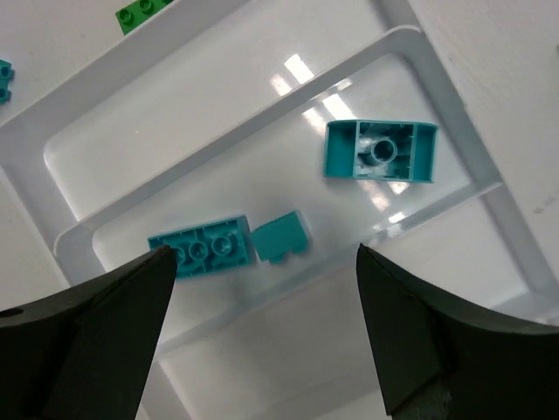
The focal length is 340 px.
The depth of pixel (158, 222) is 248 mm.
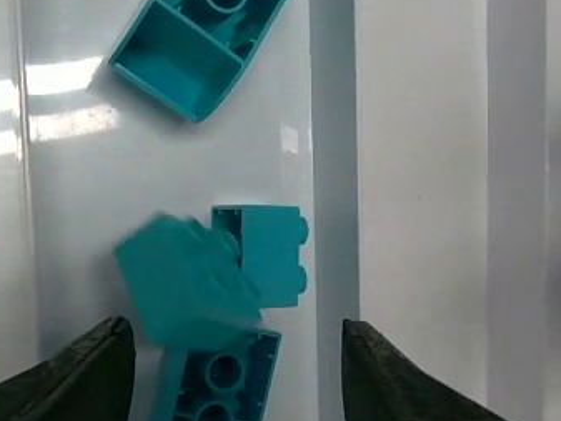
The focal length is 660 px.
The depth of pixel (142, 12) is 176 mm.
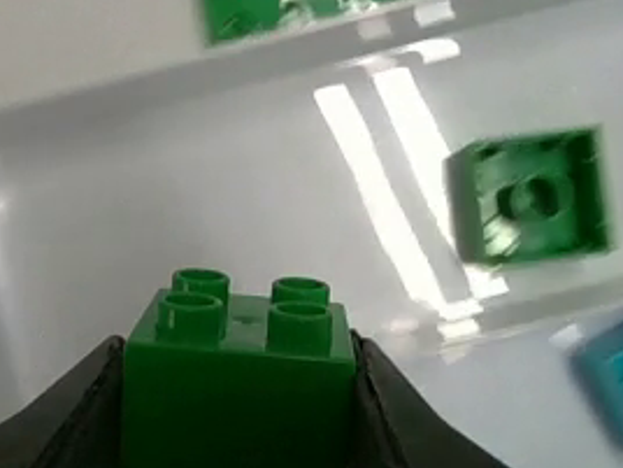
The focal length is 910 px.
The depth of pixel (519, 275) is 248 mm.
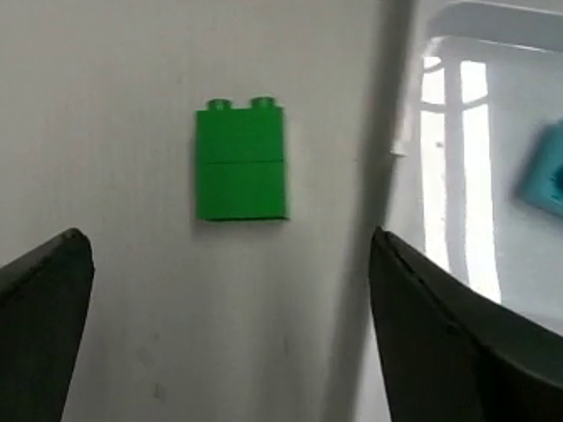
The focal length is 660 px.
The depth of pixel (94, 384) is 259 mm.
